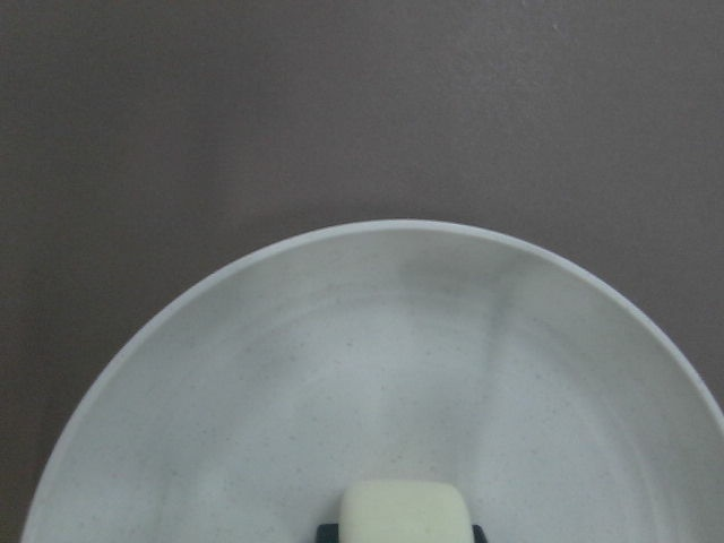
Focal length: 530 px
- Give the 3D distance separating the surface at (467, 372) and the surface at (346, 518). Use inches. Number only.
= 2.3
- How far would I have to move to get from the surface at (117, 473) to the surface at (163, 214) in a straight line in inches? Number only.
= 3.1
- How distant is the surface at (235, 282) from the surface at (432, 333) in inches? Number only.
= 2.5
- How far does the surface at (235, 282) lie from the point of view of this shot in inches? Number only.
= 6.0
